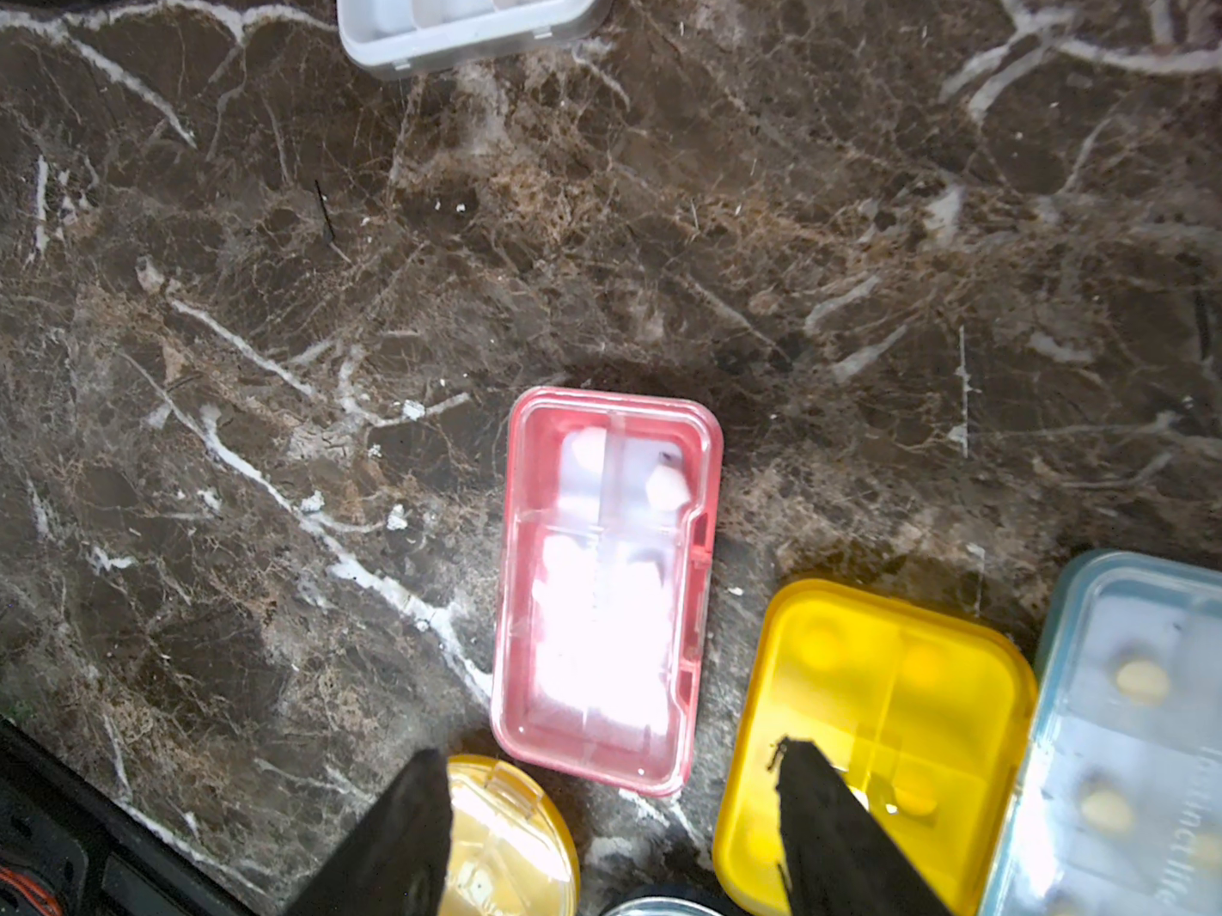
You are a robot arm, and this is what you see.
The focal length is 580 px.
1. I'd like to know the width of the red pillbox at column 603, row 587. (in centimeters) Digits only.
7
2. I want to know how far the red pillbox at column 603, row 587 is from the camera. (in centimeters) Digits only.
19
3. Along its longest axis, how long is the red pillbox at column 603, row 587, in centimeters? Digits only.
11
